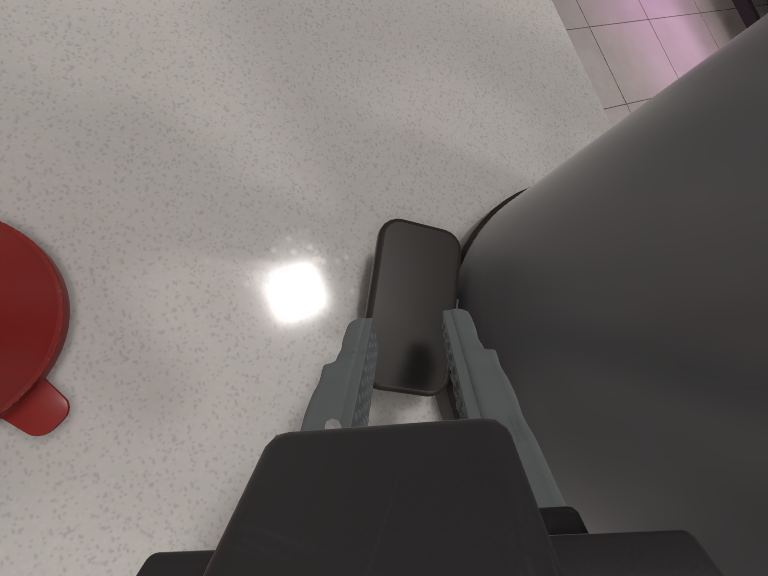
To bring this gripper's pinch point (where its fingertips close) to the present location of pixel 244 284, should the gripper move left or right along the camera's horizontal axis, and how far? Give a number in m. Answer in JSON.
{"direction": "left", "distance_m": 0.094}

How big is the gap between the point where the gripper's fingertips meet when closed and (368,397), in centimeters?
4.4

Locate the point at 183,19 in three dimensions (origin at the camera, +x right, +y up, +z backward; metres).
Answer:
(-0.132, 0.177, -0.252)

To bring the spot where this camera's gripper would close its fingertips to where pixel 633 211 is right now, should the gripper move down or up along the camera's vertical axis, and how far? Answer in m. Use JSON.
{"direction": "up", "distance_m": 0.042}

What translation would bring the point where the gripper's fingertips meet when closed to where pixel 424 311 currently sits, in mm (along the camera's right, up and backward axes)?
(11, 6, -40)

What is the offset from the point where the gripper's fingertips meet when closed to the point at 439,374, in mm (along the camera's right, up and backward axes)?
(18, -27, -34)

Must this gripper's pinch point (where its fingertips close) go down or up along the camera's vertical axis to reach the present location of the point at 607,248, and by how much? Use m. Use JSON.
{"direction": "up", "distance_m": 0.031}

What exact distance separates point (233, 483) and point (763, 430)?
0.216 m

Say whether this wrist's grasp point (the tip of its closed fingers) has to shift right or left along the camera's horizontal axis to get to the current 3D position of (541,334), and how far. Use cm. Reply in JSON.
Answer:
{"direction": "right", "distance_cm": 4.9}

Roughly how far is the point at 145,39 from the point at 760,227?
12.48 inches

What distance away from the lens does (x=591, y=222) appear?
0.433 ft

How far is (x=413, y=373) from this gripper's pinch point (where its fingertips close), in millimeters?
40

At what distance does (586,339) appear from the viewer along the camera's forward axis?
4.90 inches

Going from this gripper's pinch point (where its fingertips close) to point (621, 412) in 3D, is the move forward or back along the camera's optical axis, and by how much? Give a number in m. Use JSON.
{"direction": "back", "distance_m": 0.054}

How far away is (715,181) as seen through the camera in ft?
0.305

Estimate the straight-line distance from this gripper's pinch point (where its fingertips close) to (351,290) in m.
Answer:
0.085

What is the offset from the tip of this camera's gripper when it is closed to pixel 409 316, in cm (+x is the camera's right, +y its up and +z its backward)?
(0.2, 0.4, -3.7)

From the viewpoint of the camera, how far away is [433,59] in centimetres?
30.1

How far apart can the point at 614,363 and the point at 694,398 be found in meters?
0.023

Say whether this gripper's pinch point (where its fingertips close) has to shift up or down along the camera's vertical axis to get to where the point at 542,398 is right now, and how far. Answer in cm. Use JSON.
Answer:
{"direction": "down", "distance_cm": 2.4}
